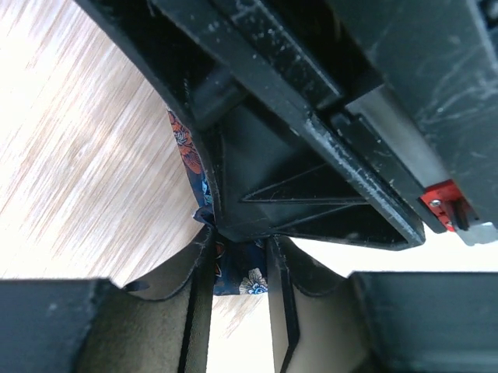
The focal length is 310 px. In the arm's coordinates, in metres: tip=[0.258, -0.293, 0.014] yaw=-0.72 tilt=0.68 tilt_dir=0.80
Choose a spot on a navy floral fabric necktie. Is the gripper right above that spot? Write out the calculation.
Navy floral fabric necktie: at (241, 262)
Spot straight below the gripper: (242, 223)
Gap right in the image ≈ -0.001 m
Gap up in the image ≈ -0.011 m
Image right, in the arm's axes = (cos(yaw), sin(yaw)) = (cos(-0.72), sin(-0.72)) = (0.752, -0.659)
Image up, in the arm's axes = (-sin(yaw), cos(yaw)) = (0.659, 0.752)
Move = gap right × image right + gap up × image up = -0.001 × (0.752, -0.659) + (-0.011) × (0.659, 0.752) = (-0.008, -0.008) m
Goal = tip + move = (0.258, -0.293) + (-0.008, -0.008) = (0.250, -0.301) m
Distance to move = √((-0.008)² + (-0.008)²) = 0.011 m
Lined up (within 0.02 m)? 0.011 < 0.02, so yes
